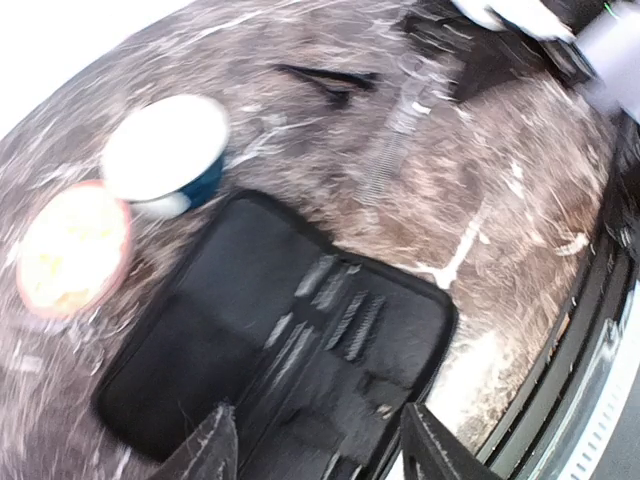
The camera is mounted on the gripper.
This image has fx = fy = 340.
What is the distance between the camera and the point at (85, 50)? 0.428 metres
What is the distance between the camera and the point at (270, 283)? 0.252 metres
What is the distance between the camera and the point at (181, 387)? 0.207 metres
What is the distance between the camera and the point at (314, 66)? 0.389 metres
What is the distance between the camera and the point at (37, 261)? 0.221 metres
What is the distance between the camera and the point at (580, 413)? 0.211 metres
